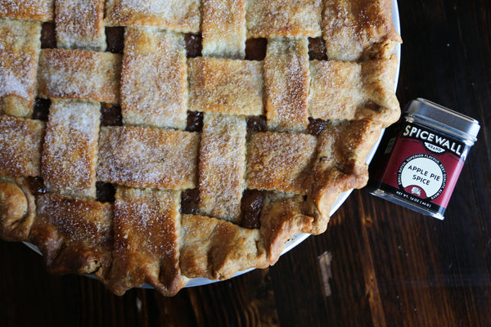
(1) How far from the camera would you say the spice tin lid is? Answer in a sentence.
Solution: From where the picture was taken, the spice tin lid is about 398 mm away.
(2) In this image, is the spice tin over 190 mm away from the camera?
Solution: Yes.
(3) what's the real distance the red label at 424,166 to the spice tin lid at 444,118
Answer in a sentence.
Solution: Measured point to point, the red label at 424,166 and the spice tin lid at 444,118 are 38 mm apart.
